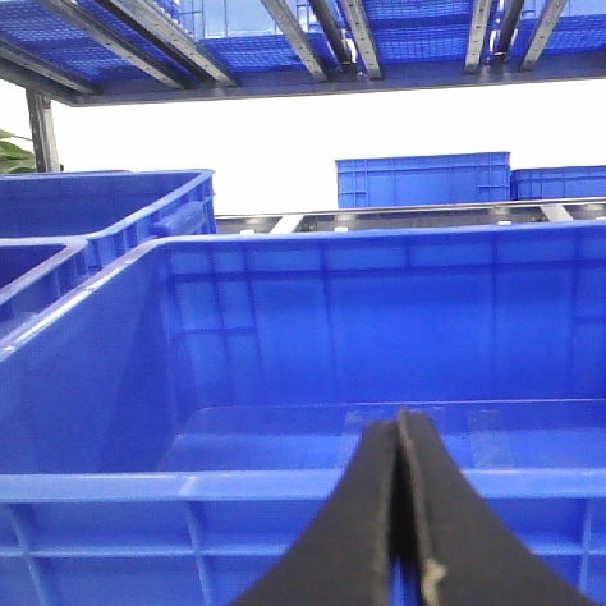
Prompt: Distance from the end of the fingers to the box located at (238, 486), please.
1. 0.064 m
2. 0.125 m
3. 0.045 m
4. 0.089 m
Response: 2.

